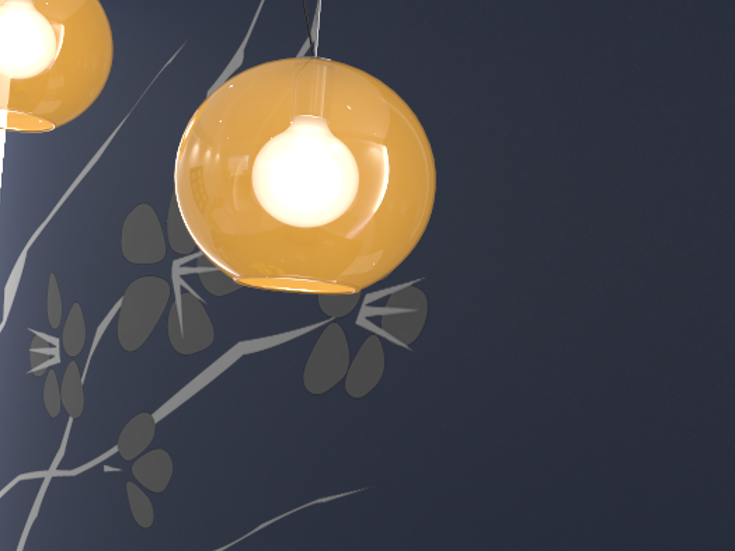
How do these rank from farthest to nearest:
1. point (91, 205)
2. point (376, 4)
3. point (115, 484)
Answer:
point (91, 205) > point (115, 484) > point (376, 4)

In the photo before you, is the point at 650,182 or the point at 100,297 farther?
the point at 100,297

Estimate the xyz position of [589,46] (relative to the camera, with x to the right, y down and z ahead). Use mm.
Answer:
(576, -591, 3305)

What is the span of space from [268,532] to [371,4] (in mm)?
1673

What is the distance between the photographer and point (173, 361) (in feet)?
14.2

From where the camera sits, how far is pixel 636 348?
307cm

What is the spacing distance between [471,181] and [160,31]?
1686 millimetres

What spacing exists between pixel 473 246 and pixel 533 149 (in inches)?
12.3

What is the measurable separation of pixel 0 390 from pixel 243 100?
12.6 feet

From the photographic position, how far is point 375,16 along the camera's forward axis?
12.7 feet

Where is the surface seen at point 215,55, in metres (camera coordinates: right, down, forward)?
(-0.54, -0.77, 4.41)

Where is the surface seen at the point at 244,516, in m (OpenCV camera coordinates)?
(-0.40, 0.78, 3.97)

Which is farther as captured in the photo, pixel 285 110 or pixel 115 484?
pixel 115 484

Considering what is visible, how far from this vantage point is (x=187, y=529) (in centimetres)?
416

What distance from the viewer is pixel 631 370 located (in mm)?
3074

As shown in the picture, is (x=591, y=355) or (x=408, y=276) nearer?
(x=591, y=355)

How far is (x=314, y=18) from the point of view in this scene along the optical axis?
4066 millimetres

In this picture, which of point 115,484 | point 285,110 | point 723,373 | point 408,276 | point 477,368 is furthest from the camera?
point 115,484

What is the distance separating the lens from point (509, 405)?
3.31 meters

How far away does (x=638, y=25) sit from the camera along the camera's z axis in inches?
126

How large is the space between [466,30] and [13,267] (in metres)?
2.45

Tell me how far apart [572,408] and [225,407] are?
1.37 metres

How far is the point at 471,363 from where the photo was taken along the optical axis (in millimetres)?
3418
